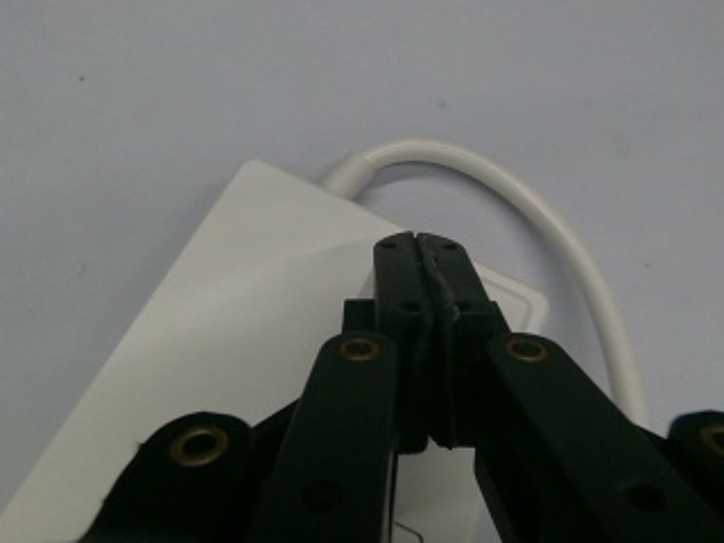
**Looking at this photo, what's the depth of pixel [37, 111]? Answer in mm.**
155 millimeters

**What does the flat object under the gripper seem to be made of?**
It seems to be made of smooth plastic.

**Figure out whether pixel [89, 64] or pixel [78, 507] is nearer the camera.**
pixel [78, 507]

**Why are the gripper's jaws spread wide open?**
They aren't wide open; the tips of the jaws are closed together.

**What is the distance between the camera and the spot at [229, 306]? Answer in mm.**
113 millimeters

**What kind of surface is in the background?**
It is a plain, pale greyish surface with a few small specks.

**From the camera's point of view, is pixel [636, 247] more than 62 millimeters away? Reply YES or NO.**
YES

